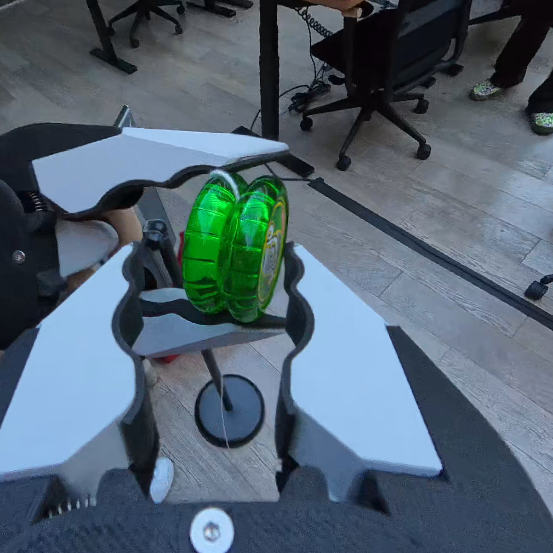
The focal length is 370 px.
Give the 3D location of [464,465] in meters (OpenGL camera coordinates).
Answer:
(0.030, -0.032, -0.068)

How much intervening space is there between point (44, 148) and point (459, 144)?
7.341ft

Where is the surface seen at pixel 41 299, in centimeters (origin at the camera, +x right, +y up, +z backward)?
(-10.4, -1.0, -14.7)

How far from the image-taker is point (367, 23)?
182.3cm

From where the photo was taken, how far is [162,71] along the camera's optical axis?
8.506ft

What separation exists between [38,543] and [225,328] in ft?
0.339

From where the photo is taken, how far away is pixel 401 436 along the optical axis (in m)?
0.071

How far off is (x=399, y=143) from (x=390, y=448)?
2.208 m

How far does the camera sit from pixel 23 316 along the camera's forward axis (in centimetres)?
14.6

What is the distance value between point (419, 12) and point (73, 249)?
5.775ft

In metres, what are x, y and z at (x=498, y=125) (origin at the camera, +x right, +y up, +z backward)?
(1.110, 0.783, -2.118)

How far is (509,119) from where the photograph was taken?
215.2cm

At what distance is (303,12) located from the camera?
2.024 m

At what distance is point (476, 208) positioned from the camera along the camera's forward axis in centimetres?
180.2

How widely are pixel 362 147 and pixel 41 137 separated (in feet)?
6.870

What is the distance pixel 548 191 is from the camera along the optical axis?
6.068 feet

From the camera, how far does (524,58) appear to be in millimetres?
2098
